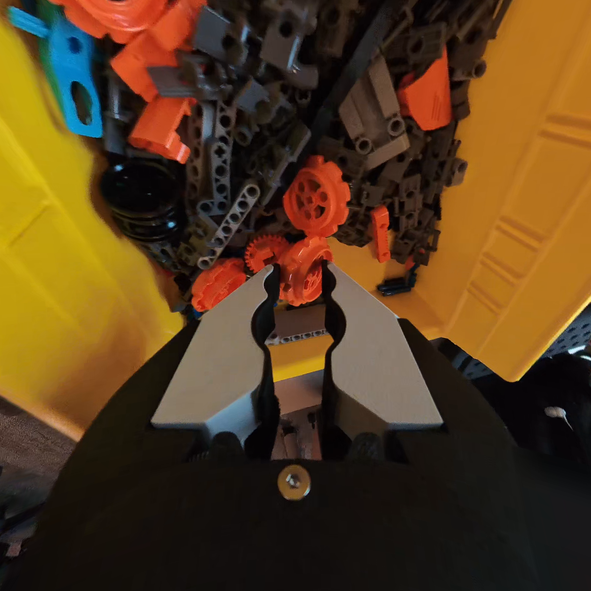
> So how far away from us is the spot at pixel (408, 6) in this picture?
10.4 centimeters.
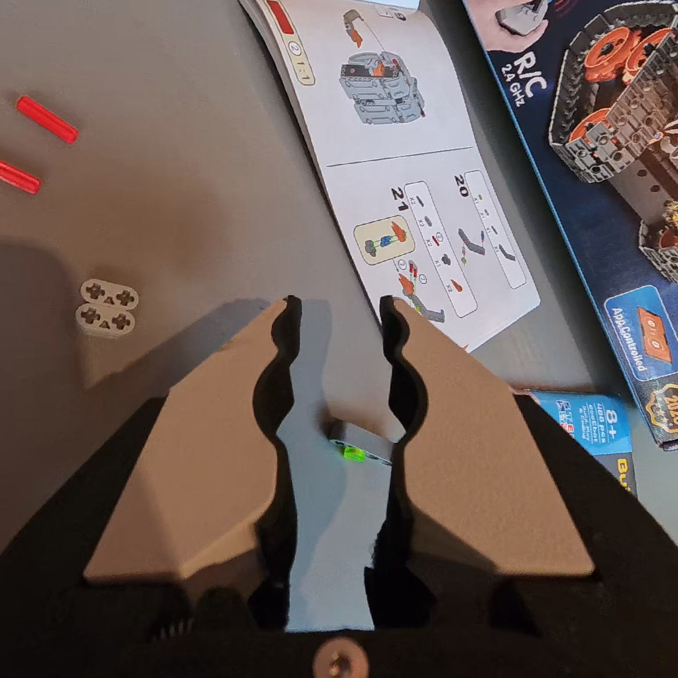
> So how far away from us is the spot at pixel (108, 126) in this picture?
15.5 centimeters.
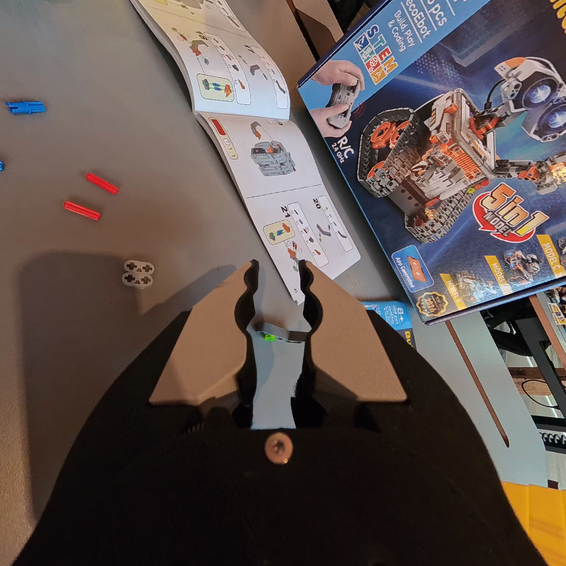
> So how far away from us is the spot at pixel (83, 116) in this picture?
15.0 centimeters.
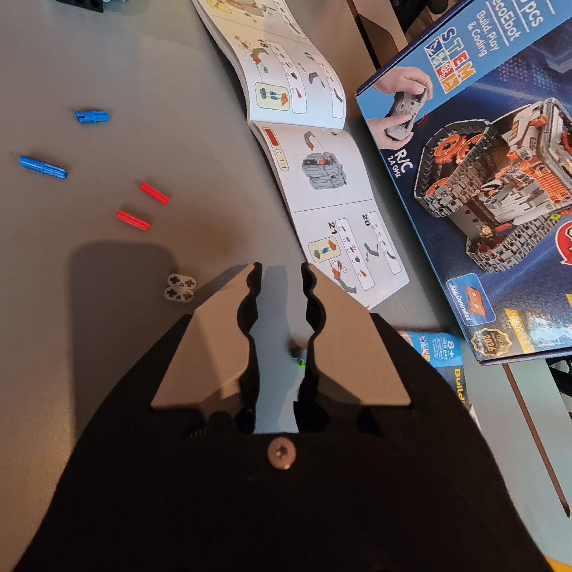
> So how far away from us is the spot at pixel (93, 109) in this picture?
13.9 centimeters.
